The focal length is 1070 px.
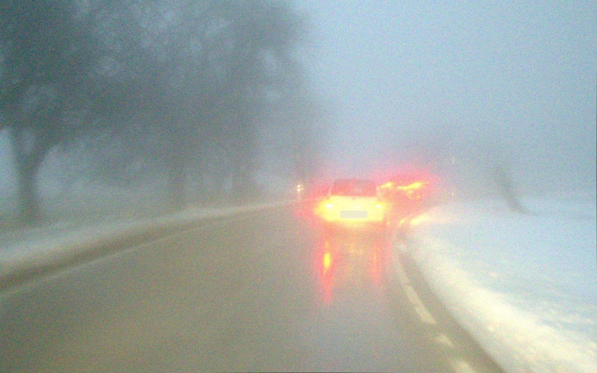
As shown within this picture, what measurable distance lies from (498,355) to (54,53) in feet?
46.7

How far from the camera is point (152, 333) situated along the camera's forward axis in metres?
9.90

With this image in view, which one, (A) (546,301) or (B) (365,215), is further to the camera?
(B) (365,215)

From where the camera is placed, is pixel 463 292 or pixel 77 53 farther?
pixel 77 53

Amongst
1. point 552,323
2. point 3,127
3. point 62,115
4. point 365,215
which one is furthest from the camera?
point 365,215

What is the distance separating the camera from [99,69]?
862 inches

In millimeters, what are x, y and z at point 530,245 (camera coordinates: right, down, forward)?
(4894, 1305, 22315)

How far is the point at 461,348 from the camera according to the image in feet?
30.4

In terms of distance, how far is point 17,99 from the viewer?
20.8 meters

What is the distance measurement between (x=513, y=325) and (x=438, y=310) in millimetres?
1520

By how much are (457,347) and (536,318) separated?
1.45 metres

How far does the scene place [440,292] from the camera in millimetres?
13577

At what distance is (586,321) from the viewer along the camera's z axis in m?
10.4

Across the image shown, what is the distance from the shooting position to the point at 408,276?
15.7m

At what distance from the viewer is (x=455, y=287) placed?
14.4m

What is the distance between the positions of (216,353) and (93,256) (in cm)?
991

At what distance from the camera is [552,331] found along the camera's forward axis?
31.2 ft

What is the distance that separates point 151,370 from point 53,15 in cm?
1344

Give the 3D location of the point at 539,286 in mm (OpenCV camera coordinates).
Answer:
(3193, 1359, 14020)

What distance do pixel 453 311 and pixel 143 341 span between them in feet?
13.1

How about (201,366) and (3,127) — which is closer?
(201,366)

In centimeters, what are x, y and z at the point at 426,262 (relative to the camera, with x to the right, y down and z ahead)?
(221, 135, 1820)

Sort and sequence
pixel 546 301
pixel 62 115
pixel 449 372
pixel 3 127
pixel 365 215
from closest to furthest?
pixel 449 372, pixel 546 301, pixel 62 115, pixel 3 127, pixel 365 215
